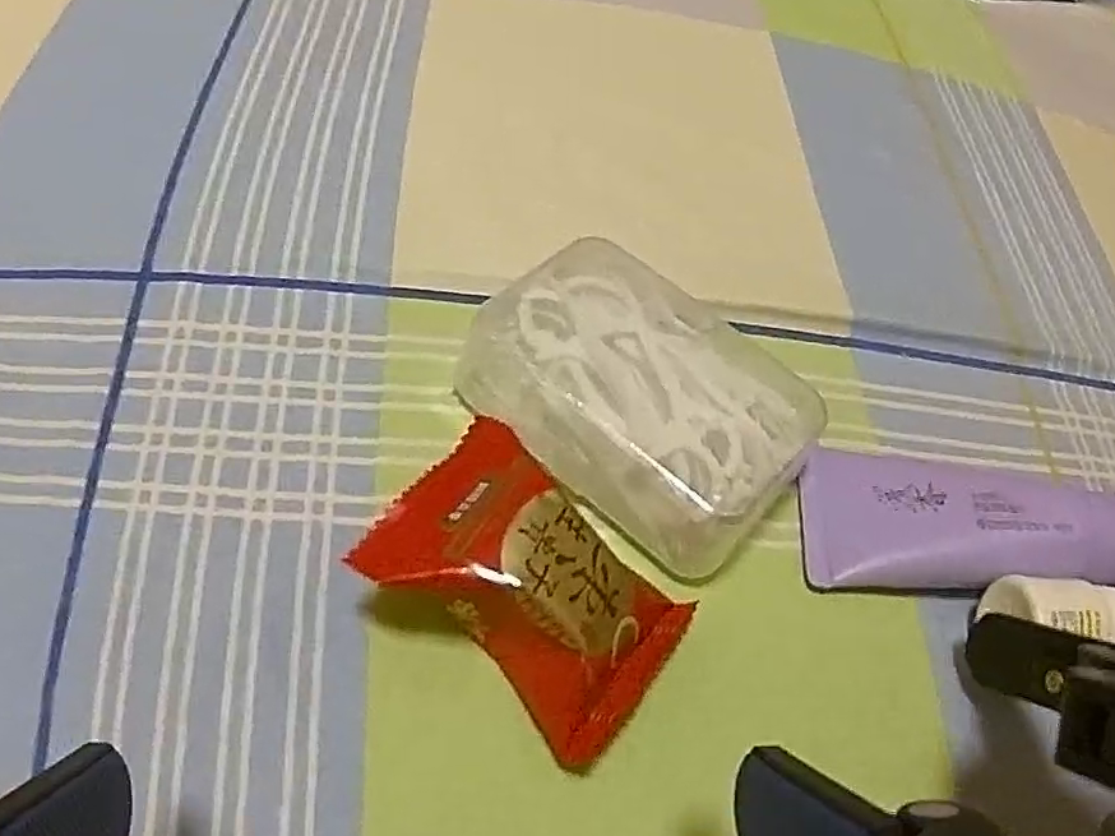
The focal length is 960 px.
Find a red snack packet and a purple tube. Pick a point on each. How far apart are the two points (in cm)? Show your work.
Red snack packet: at (484, 534), depth ≈ 19.8 cm
Purple tube: at (880, 522), depth ≈ 23.1 cm
Difference across the image ≈ 10.7 cm
Depth difference = 23.1 - 19.8 = 3.3 cm
Straight-line distance = √(difference across the image² + depth difference²) = √(10.7² + 3.3²) = 11.2 cm
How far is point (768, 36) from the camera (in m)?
0.349
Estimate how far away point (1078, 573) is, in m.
0.219
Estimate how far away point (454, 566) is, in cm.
19.4
